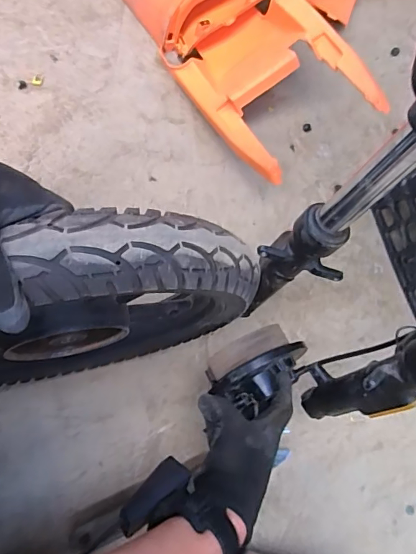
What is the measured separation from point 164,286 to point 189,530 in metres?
0.198

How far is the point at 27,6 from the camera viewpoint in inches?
31.25

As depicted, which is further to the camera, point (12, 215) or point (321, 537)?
point (321, 537)

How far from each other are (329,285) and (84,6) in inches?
27.45

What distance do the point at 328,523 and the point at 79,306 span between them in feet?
1.450

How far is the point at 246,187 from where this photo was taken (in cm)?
74.3

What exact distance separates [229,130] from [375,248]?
299mm

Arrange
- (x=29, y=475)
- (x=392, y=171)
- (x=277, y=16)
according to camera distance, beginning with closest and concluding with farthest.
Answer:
(x=392, y=171), (x=29, y=475), (x=277, y=16)

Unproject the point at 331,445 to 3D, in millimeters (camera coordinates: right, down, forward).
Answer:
(161, 218, 639)

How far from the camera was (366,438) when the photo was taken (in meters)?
0.636

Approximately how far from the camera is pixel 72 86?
749 millimetres

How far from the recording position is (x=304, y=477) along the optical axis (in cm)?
62.9

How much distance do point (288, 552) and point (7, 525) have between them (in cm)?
34.4

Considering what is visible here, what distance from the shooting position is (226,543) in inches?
14.76

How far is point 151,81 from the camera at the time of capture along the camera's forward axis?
0.774 m

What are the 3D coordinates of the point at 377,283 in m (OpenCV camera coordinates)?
(0.256, 0.004, 0.706)

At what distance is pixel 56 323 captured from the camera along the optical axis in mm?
381

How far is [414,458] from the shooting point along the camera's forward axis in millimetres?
643

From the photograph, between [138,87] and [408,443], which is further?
[138,87]

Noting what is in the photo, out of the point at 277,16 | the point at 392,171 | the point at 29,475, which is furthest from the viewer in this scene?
the point at 277,16

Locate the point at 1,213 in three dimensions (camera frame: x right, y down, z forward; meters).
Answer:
(-0.125, -0.039, 0.255)

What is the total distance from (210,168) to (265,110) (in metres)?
0.156

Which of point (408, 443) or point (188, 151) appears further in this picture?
point (188, 151)
